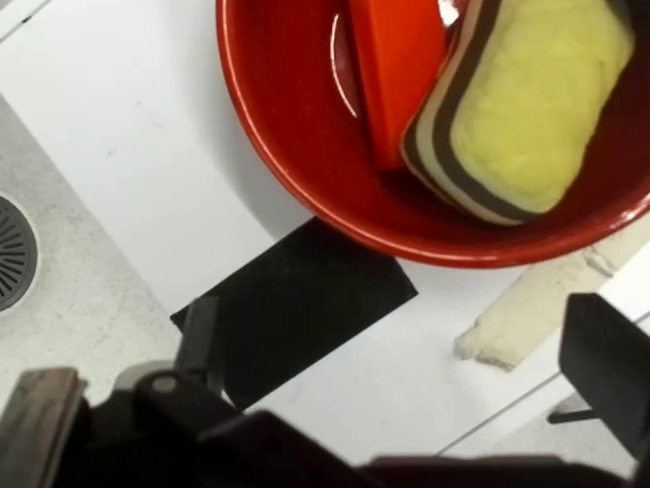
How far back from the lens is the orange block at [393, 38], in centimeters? 23cm
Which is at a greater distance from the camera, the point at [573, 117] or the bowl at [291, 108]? the bowl at [291, 108]
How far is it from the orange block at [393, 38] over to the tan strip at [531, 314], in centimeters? 12cm
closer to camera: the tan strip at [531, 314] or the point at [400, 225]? the point at [400, 225]
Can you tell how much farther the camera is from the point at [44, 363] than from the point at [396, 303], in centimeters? 89cm
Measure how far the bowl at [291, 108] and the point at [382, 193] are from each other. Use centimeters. 4cm
